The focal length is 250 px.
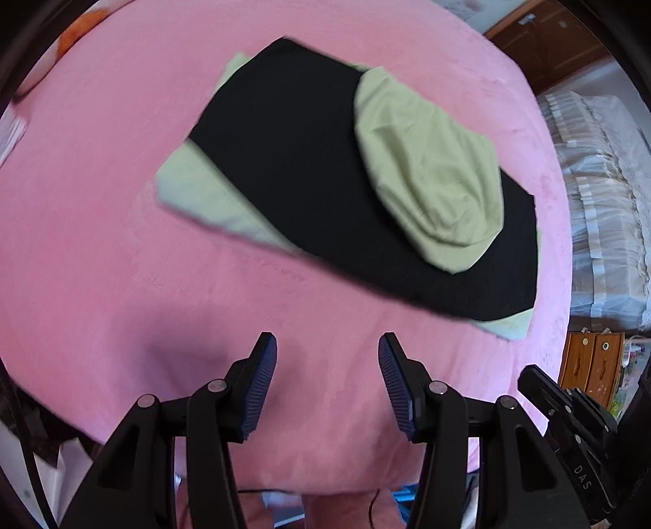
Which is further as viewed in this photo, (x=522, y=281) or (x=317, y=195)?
(x=522, y=281)

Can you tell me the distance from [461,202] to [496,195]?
0.101m

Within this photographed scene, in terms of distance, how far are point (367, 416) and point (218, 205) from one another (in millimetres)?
290

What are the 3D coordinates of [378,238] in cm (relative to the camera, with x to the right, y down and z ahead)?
(6.1, -4.1, 27.7)

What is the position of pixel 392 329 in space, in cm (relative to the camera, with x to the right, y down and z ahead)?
(8.0, 6.5, 28.2)

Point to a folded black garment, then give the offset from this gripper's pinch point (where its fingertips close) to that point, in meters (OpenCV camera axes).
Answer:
(309, 163), offset (-0.016, -0.157, 0.126)

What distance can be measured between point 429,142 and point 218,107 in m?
0.283

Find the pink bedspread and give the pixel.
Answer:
(90, 228)

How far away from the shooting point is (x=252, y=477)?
0.215 meters

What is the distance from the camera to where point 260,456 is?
0.731 feet

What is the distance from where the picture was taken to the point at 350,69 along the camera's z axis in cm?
28.7

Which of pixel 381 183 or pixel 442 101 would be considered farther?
pixel 442 101

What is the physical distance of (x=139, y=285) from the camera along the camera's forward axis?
204 mm

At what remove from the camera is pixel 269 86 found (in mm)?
250

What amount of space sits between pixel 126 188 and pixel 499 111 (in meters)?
0.835

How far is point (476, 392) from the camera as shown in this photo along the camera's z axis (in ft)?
1.027

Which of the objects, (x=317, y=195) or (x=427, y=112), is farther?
(x=427, y=112)

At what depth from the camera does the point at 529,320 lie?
37.7cm

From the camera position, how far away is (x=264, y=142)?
0.242m
